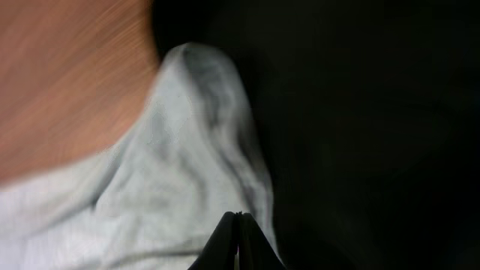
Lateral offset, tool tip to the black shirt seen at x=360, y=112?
right by 0.061 m

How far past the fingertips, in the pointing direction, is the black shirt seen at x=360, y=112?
roughly 0.043 m

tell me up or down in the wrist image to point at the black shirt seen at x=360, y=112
up

